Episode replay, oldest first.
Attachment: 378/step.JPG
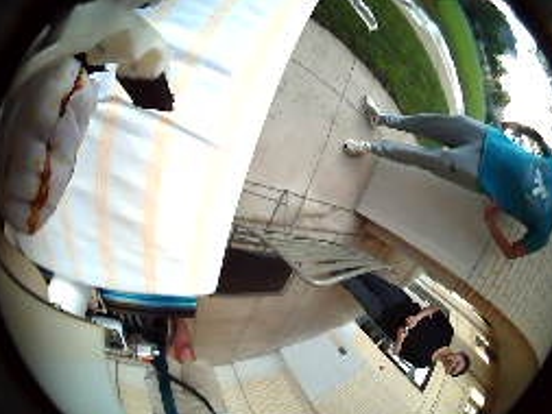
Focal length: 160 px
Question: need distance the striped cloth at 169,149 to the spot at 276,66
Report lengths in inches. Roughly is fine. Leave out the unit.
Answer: 6

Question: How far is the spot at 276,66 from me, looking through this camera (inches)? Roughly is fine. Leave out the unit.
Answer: 6

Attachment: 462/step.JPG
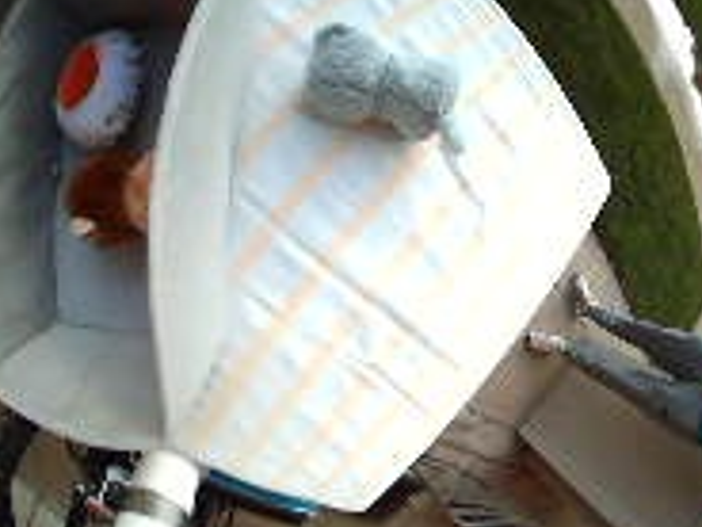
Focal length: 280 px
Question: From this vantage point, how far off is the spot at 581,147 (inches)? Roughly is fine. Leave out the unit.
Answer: 13

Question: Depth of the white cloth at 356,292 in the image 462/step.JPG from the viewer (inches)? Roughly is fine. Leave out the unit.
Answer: 12

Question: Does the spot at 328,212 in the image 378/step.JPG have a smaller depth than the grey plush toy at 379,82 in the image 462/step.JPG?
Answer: no

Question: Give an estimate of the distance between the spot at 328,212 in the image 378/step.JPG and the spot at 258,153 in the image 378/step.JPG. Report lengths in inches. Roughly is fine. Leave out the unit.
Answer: 31

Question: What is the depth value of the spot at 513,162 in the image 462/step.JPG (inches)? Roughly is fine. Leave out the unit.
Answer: 12

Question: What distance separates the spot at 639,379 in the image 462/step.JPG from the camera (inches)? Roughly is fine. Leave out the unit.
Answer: 29

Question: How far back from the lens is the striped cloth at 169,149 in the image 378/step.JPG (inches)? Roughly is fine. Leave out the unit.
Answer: 6

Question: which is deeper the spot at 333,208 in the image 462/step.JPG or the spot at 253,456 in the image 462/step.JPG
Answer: spot at 253,456 in the image 462/step.JPG

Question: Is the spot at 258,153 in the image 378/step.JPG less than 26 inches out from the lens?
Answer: no

